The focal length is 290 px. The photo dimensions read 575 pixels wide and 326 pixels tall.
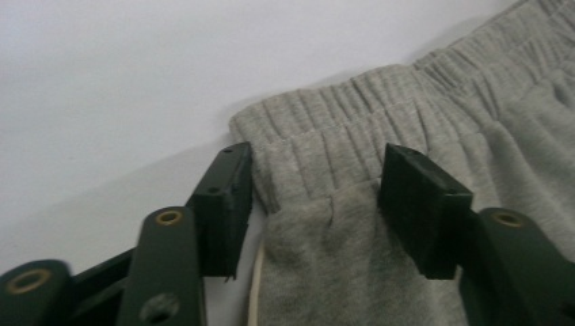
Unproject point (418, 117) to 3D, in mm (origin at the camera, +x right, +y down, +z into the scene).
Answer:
(58, -20, 128)

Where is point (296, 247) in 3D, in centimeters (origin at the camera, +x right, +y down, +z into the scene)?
(0.3, 2.7, 9.2)

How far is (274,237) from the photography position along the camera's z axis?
0.092m

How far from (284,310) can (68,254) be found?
6.6 centimetres

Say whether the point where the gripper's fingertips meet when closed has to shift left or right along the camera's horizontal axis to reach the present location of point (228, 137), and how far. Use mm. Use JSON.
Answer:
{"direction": "left", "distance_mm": 31}

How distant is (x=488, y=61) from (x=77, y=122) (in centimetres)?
20.7

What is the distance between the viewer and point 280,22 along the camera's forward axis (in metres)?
0.150

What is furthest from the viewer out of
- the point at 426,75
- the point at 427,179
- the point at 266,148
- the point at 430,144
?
the point at 426,75

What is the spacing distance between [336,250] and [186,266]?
54mm

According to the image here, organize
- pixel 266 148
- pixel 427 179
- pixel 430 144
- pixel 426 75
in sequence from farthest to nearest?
pixel 426 75, pixel 430 144, pixel 266 148, pixel 427 179

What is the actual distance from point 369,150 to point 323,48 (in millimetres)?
69

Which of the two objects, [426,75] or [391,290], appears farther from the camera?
[426,75]

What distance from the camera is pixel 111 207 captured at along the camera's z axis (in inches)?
3.74

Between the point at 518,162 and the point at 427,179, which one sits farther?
the point at 518,162

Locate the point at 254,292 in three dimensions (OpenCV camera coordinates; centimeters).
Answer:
(-0.9, 3.8, 8.5)

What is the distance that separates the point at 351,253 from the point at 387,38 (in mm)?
130

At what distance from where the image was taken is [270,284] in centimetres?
8.7

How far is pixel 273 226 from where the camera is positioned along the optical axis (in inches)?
3.68

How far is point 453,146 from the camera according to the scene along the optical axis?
0.129 meters

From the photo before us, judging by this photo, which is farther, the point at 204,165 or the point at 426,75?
the point at 426,75

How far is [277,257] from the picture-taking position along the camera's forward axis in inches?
3.59

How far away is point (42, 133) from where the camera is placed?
98mm

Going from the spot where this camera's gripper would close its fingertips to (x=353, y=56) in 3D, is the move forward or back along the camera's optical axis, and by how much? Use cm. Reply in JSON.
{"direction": "forward", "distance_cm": 4.2}

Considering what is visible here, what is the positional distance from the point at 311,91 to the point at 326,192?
0.041m

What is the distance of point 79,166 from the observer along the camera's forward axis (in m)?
0.097

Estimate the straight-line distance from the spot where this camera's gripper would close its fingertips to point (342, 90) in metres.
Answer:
0.041

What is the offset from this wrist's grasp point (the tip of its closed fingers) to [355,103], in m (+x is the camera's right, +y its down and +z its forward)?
(0.018, -0.031, 0.010)
